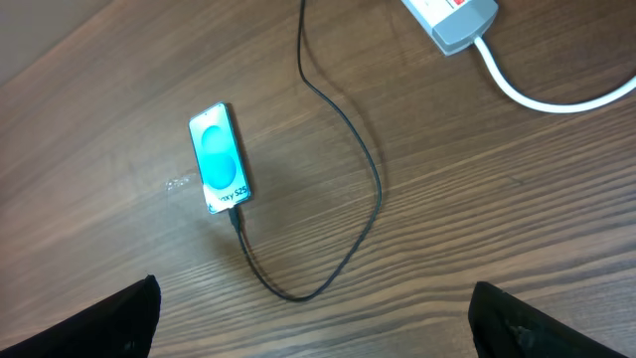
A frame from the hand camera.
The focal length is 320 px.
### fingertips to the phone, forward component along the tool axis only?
32.6 cm.

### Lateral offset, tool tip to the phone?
12.6 cm to the left.

